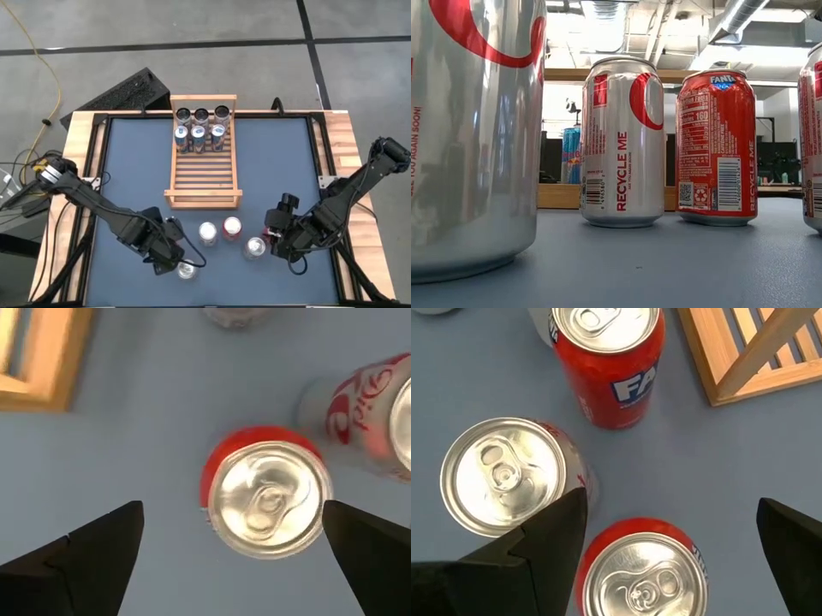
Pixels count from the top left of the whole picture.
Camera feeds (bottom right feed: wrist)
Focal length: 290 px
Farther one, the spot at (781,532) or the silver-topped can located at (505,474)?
the silver-topped can located at (505,474)
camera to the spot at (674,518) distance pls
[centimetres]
24.3 cm
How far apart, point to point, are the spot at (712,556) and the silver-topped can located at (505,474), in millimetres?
182 mm
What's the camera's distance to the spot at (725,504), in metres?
0.242 m
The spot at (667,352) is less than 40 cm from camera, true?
yes
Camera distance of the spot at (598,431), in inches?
10.2 in
